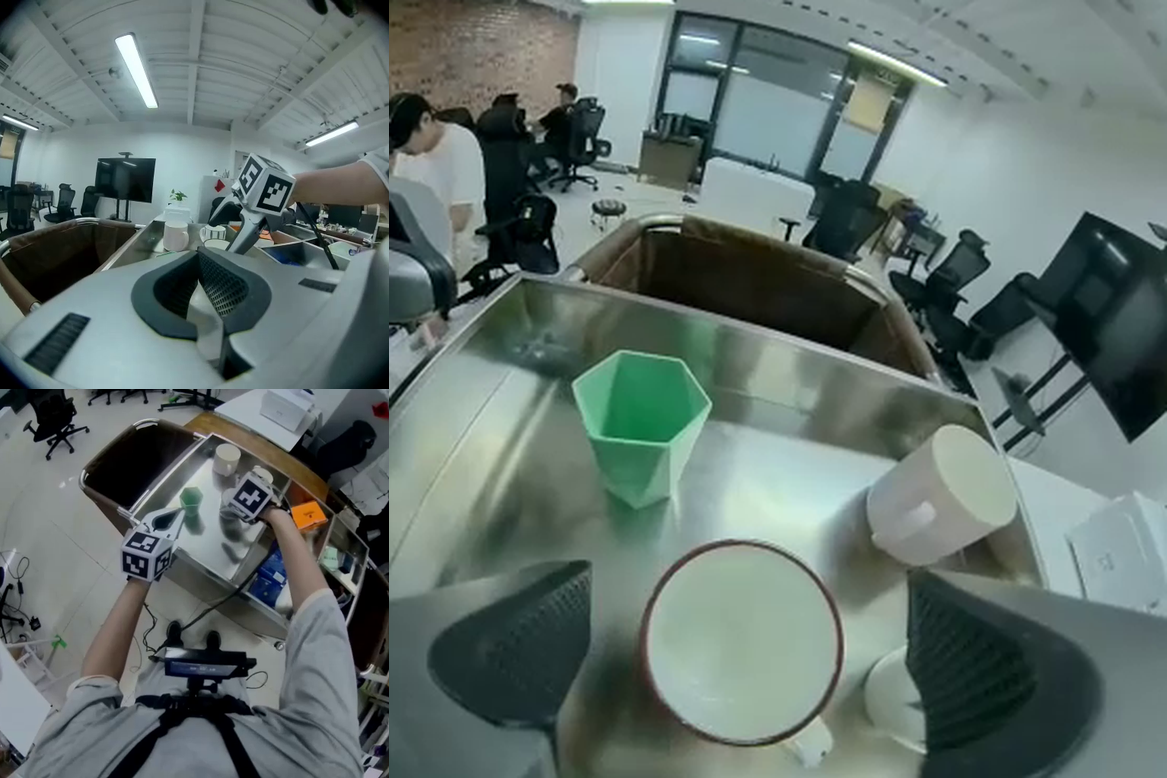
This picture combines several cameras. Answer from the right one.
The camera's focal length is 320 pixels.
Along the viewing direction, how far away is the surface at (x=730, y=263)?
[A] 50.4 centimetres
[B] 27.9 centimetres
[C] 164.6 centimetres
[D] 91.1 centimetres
A
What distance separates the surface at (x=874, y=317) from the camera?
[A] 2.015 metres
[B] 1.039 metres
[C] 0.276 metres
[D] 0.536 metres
D
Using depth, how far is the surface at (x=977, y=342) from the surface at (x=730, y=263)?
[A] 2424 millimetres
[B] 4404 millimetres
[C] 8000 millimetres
A
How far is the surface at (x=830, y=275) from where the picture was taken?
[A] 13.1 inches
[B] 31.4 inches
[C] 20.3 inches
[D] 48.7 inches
C
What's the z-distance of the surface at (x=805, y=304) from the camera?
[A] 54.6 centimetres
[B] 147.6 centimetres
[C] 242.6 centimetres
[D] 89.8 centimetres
A
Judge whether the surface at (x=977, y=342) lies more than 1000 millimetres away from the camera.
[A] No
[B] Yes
B
